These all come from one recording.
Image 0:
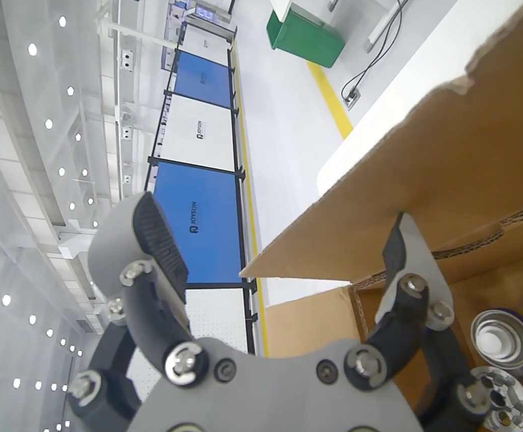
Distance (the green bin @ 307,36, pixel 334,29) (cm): 36
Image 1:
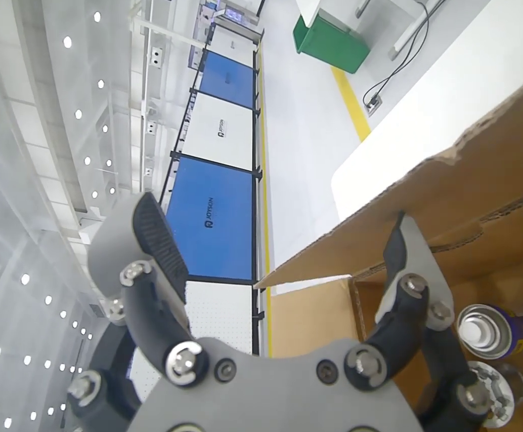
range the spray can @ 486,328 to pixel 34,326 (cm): 1112
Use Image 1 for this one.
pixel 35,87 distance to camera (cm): 601
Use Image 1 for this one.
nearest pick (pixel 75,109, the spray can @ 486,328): spray can @ 486,328
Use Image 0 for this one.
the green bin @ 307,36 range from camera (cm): 143
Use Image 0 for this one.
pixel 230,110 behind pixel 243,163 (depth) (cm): 58
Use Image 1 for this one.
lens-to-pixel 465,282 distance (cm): 29
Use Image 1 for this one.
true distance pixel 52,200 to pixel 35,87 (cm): 408
